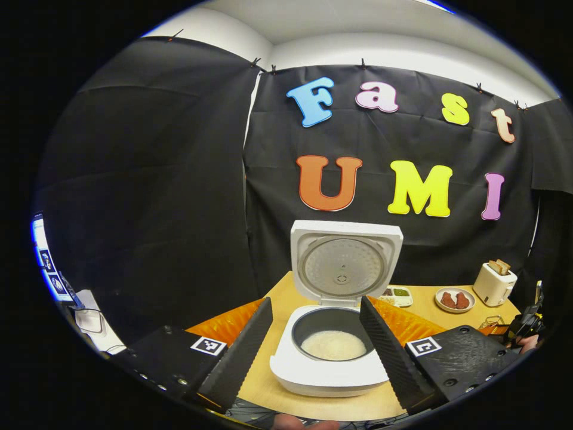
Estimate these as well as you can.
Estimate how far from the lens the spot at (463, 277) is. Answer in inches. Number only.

25.0

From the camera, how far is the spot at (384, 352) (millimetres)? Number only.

70

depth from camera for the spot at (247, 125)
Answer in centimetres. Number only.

94.7

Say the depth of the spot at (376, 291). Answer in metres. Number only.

0.374

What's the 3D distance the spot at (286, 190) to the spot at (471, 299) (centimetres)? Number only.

104.0

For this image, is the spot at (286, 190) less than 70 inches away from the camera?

Yes.

